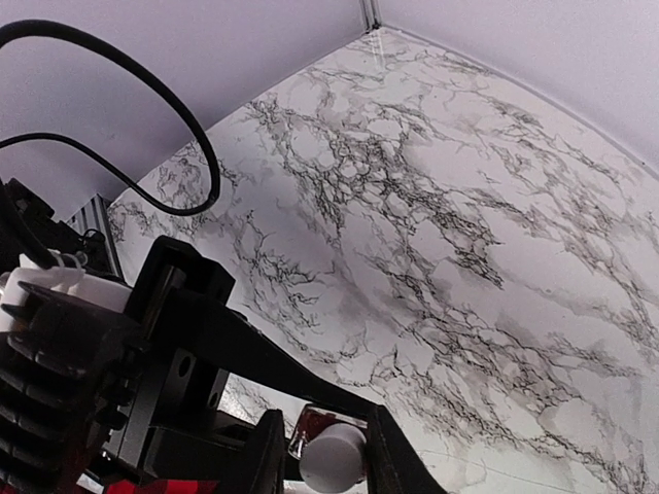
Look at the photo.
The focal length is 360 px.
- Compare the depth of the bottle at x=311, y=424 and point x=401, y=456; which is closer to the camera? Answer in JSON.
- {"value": "point x=401, y=456"}
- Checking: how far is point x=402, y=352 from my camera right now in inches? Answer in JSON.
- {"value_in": 13.6}
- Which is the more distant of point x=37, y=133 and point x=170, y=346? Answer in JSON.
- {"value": "point x=37, y=133"}
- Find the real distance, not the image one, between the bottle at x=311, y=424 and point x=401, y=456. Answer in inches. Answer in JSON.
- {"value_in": 1.9}
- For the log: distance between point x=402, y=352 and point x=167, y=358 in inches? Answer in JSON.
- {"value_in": 11.1}
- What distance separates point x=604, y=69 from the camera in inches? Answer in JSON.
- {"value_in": 14.2}
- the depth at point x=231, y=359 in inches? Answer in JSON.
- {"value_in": 4.4}
